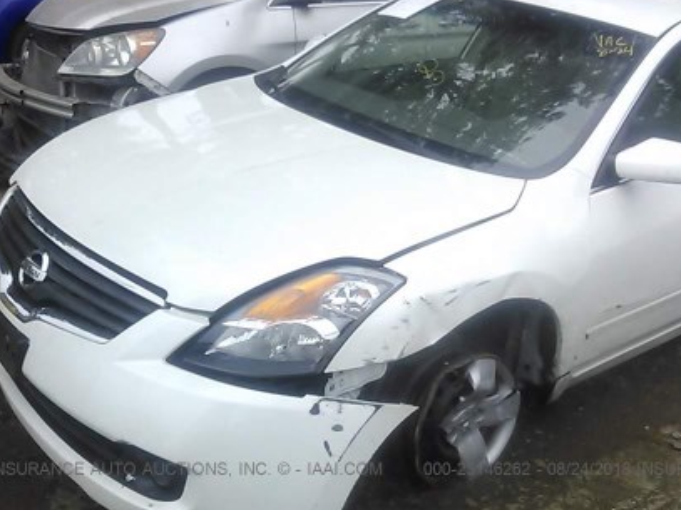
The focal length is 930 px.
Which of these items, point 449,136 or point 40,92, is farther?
point 40,92

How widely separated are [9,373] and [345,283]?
1096 mm

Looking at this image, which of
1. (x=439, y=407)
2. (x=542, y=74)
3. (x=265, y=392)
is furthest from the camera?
(x=542, y=74)

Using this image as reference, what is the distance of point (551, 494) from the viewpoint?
3.21 meters

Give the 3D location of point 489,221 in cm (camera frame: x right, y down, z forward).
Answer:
(46, -10, 288)

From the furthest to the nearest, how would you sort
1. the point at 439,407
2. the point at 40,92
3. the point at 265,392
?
the point at 40,92
the point at 439,407
the point at 265,392

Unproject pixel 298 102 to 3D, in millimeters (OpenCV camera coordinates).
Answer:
(-162, -599, 3716)

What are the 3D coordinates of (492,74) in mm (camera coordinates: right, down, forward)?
(591, -701, 3603)

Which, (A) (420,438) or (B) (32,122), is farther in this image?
(B) (32,122)

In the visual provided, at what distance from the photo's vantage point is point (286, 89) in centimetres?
386

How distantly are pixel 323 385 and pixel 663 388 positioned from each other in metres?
2.06

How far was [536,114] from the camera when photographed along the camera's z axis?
3363 millimetres

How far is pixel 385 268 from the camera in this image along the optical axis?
263 cm

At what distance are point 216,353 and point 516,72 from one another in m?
1.76

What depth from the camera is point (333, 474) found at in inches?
99.5

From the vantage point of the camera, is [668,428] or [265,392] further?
[668,428]

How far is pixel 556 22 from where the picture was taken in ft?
12.1

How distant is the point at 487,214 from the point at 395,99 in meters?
0.88

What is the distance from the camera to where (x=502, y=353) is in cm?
316

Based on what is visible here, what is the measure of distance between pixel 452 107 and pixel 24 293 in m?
1.64

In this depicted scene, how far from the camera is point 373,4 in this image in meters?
5.86

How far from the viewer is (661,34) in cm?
352

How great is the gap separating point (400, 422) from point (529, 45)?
173cm
